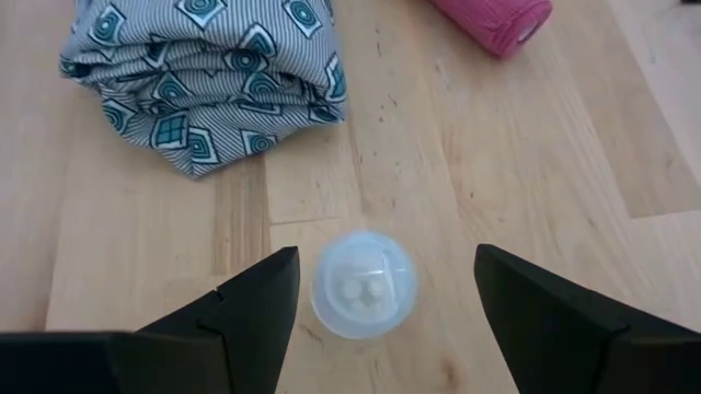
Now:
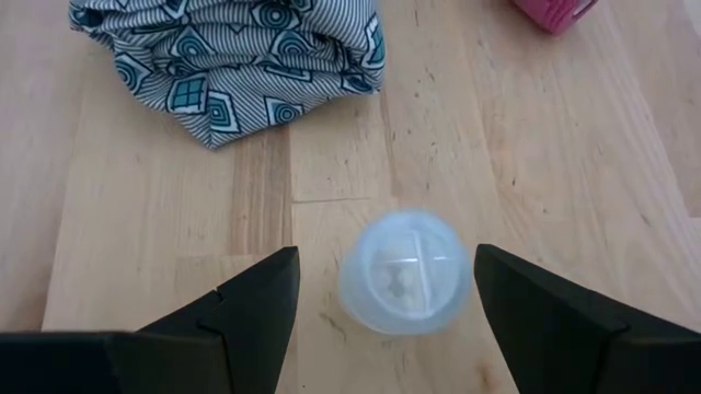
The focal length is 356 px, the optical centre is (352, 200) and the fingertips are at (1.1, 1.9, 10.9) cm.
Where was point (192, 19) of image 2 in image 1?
[171, 67]
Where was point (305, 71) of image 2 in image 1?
[275, 106]
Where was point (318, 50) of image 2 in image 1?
[285, 88]
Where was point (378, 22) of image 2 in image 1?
[338, 60]
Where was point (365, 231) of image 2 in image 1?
[337, 248]
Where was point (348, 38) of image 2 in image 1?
[311, 77]
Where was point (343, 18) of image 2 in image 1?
[305, 60]
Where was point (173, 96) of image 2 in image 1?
[157, 134]
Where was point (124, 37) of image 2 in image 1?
[110, 86]
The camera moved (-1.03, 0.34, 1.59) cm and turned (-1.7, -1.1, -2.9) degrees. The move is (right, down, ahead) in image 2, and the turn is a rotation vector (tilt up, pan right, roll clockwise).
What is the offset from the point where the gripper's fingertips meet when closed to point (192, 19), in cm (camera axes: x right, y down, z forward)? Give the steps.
Same point in image 1: (171, 67)
Lens distortion: small
Without the rotation = (171, 67) rotated by (1.7, 1.1, 2.9) degrees = (185, 47)
Disparity in y = 47 - 19 = 28 px
Pixels from centre = 47 - 200 = -153 px
Depth = (focal length * move down - pixels from centre * move ahead) / disparity = (356 * 0.34 - (-153) * 1.59) / 28 = (121.04 - (-243.27)) / 28 = 364.31 / 28 = 13.0 cm
Right of the camera = (x - centre x) * depth / focal length = (192 - 352) * 13.0 / 356 = -5.8 cm
Down from the camera = (y - centre y) * depth / focal length = (19 - 200) * 13.0 / 356 = -6.6 cm
Offset = (right, down, depth) - fingertips = (-5.8, -6.6, 13.0) - (1.1, 1.9, 10.9) = (-6.9, -8.5, 2.1) cm
If I closed now, would that point be between the fingertips? no
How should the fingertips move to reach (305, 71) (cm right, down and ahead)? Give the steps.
Same point in image 1: (275, 106)
Lens distortion: small
Without the rotation = (275, 106) rotated by (1.7, 1.1, 2.9) degrees = (287, 91)
Disparity in y = 91 - 71 = 20 px
Pixels from centre = 91 - 200 = -109 px
Depth = (focal length * move down - pixels from centre * move ahead) / disparity = (356 * 0.34 - (-109) * 1.59) / 20 = (121.04 - (-173.31)) / 20 = 294.35 / 20 = 14.7 cm
Right of the camera = (x - centre x) * depth / focal length = (305 - 352) * 14.7 / 356 = -1.9 cm
Down from the camera = (y - centre y) * depth / focal length = (71 - 200) * 14.7 / 356 = -5.3 cm
Offset = (right, down, depth) - fingertips = (-1.9, -5.3, 14.7) - (1.1, 1.9, 10.9) = (-3.0, -7.2, 3.8) cm
If I closed now, would that point be between the fingertips? no
